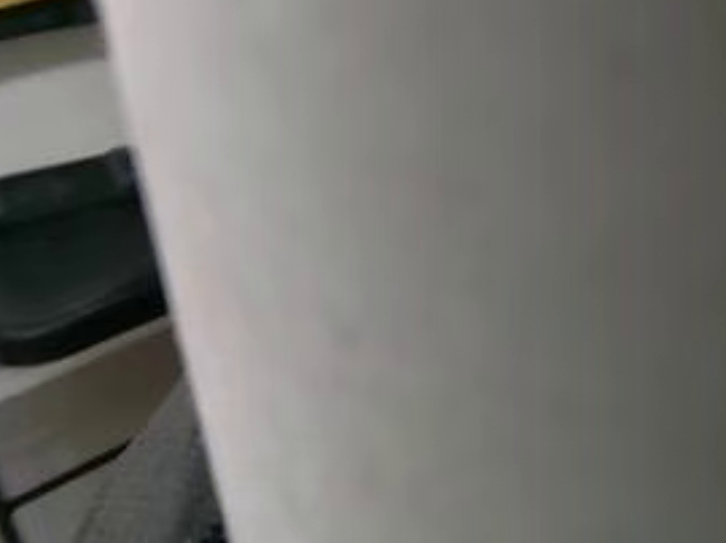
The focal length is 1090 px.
[request] What's the z-distance of point 676,528 from the camera?
[reply] 0.054m
[request] I need to know: is point 237,79 over 0.024m from the camera?
[reply] yes
[request] Is point 571,119 nearer than 0.064m to the camera or not?
[reply] yes
